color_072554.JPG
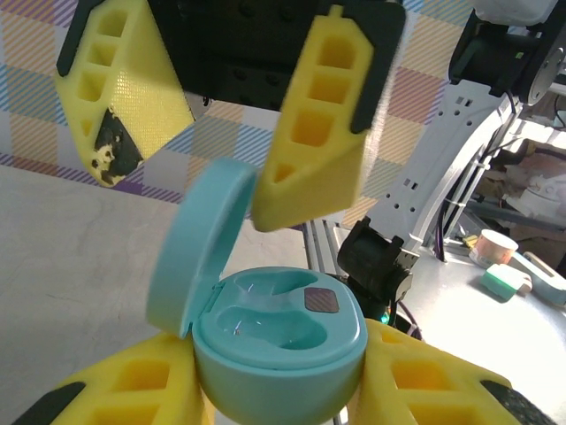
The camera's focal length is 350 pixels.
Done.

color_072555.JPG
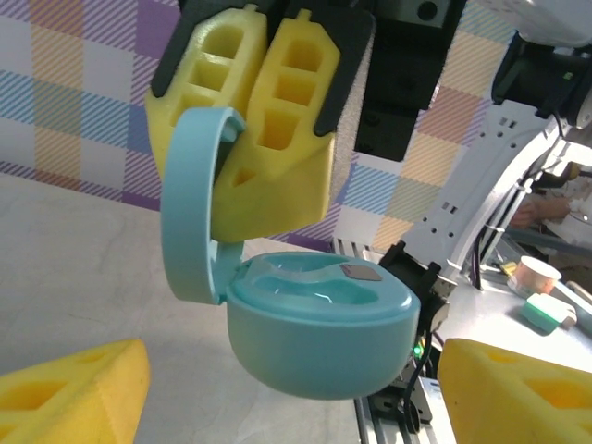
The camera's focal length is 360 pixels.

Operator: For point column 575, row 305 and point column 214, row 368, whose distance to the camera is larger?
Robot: Point column 575, row 305
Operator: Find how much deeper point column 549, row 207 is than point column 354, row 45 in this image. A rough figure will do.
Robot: 106 cm
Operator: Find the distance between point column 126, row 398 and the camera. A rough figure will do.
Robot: 8 cm
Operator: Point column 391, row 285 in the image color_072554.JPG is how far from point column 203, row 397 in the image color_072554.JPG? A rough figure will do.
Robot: 35 cm
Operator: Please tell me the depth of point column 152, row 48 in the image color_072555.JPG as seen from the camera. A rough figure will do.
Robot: 63 cm
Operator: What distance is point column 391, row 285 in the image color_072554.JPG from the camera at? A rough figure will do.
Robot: 40 cm
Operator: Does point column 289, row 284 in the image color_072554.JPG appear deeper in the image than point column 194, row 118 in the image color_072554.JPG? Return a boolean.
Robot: False
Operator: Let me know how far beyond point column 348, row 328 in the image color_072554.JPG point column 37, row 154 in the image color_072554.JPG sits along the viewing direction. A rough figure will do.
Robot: 63 cm
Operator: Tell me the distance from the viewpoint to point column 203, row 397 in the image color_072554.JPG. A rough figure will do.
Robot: 8 cm
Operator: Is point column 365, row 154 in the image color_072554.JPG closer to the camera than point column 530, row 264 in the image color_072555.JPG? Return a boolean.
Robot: True
